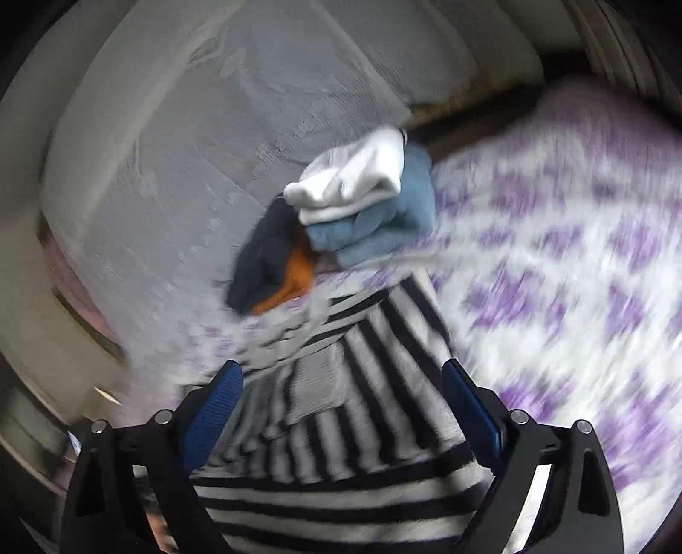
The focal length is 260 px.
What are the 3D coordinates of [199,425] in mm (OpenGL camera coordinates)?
(-48, -45, -69)

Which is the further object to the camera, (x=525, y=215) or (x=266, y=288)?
(x=266, y=288)

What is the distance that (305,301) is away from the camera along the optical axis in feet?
1.36

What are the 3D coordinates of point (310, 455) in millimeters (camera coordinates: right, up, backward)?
(-26, -135, -184)

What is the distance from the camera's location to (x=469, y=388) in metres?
0.09

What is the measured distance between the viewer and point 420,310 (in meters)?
0.21

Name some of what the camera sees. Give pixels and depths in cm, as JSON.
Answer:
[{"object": "bedspread", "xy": [554, 277], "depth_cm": 16.7}, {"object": "striped garment", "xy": [341, 426], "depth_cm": 19.2}, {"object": "grey pillow", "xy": [192, 149], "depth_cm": 57.4}]

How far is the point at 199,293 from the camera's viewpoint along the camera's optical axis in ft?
2.80

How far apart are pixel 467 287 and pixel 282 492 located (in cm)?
24.9

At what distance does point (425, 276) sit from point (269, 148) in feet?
1.79

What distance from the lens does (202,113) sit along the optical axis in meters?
0.51

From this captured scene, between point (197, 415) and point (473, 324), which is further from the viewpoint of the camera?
point (473, 324)

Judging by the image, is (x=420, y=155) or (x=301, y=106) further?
(x=301, y=106)

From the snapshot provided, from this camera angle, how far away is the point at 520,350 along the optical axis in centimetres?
15.4

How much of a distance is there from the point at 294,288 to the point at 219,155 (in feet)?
1.54

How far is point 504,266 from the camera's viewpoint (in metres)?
0.21

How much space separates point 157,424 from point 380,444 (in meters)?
0.15

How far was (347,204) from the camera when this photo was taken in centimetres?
33.2
